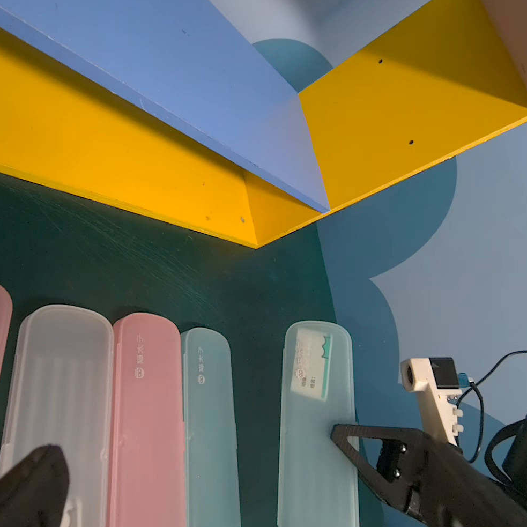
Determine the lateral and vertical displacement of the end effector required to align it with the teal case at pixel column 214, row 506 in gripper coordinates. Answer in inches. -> 1.2 inches to the left, 11.1 inches down.
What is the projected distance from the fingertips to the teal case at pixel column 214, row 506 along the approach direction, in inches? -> Roughly 5.7 inches.
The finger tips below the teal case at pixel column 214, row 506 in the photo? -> No.
